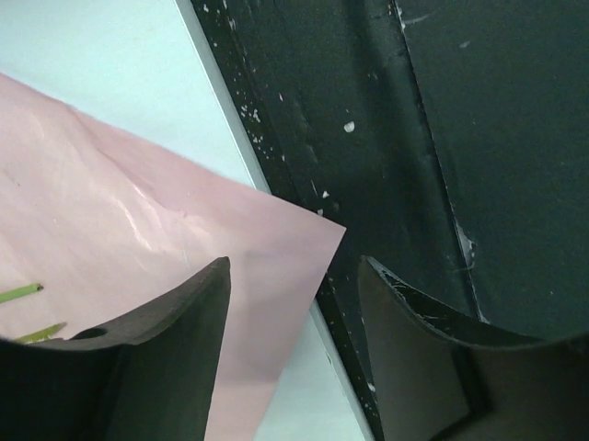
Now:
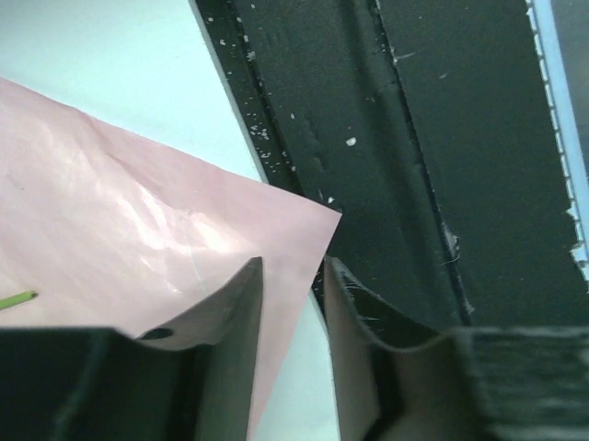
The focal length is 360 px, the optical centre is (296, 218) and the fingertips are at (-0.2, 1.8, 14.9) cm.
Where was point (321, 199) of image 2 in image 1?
[316, 195]
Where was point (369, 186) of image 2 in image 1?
[369, 180]
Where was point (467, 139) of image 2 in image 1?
[490, 124]
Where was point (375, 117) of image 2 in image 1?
[378, 97]
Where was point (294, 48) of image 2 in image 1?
[280, 14]
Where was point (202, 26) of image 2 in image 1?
out of view
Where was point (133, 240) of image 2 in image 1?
[129, 241]
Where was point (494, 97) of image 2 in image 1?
[529, 72]
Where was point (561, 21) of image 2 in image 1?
out of view
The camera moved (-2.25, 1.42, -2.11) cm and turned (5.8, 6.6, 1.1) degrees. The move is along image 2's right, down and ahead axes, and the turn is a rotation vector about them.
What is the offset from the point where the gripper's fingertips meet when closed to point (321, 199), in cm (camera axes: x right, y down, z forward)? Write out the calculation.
Match in image 1: (316, 195)
Lens distortion: small
Corrected for the turn = (316, 195) rotated by (-5.8, -6.6, -1.1) degrees = (274, 232)
Parallax in x = 274 - 321 = -47 px
Pixels from centre = 274 - 296 = -22 px
Depth = (focal length * move right - pixels from centre * move ahead) / parallax = (360 * (-2.25) - (-22) * (-2.11)) / (-47) = (-810 - 46.42) / (-47) = -856.42 / (-47) = 18.2 cm
Right of the camera = (x - centre x) * depth / focal length = (321 - 296) * 18.2 / 360 = 1.3 cm
Down from the camera = (y - centre y) * depth / focal length = (199 - 218) * 18.2 / 360 = -1.0 cm
From the fingertips = (right, down, depth) - fingertips = (1.3, -1.0, 18.2) - (-0.2, 1.8, 14.9) = (1.5, -2.8, 3.3) cm
Would closing now pinch that exact spot? no
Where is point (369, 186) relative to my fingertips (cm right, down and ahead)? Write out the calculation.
Match in image 1: (369, 180)
Lens distortion: small
Corrected for the turn = (369, 180) rotated by (-5.8, -6.6, -1.1) degrees = (326, 216)
Parallax in x = 326 - 369 = -43 px
Pixels from centre = 326 - 296 = 30 px
Depth = (focal length * move right - pixels from centre * move ahead) / parallax = (360 * (-2.25) - 30 * (-2.11)) / (-43) = (-810 - (-63.3)) / (-43) = -746.7 / (-43) = 17.4 cm
Right of the camera = (x - centre x) * depth / focal length = (369 - 296) * 17.4 / 360 = 3.5 cm
Down from the camera = (y - centre y) * depth / focal length = (186 - 218) * 17.4 / 360 = -1.5 cm
From the fingertips = (right, down, depth) - fingertips = (3.5, -1.5, 17.4) - (-0.2, 1.8, 14.9) = (3.7, -3.3, 2.5) cm
Would closing now pinch that exact spot? no
